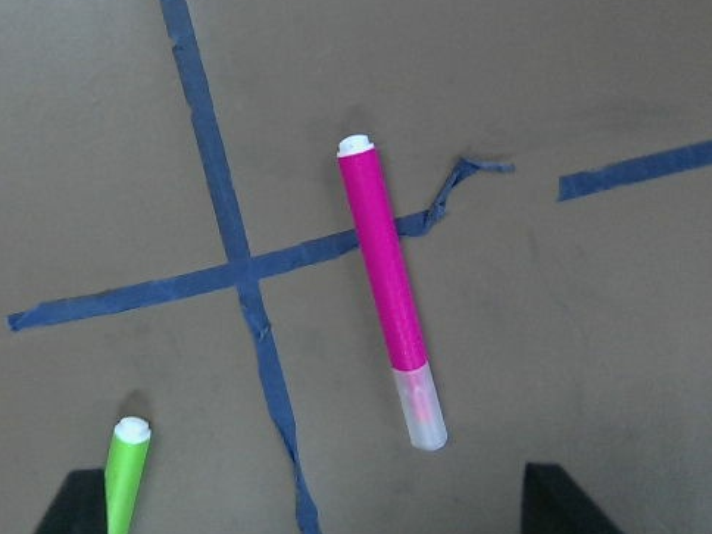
**How far is the green pen @ (131, 434) beyond where the jaws currently end, along the gripper axis? (in mm)**
123 mm

**Along the direction of approach, how far does the pink pen @ (372, 215) lie ahead of the tips? (in mm)**
119 mm

**For the pink pen @ (372, 215), what's the left/right correction for the gripper? (in mm)**
right by 33 mm

**so is the green pen @ (131, 434) left of the tool tip or what
Write 1 for yes and 0 for no.**
1

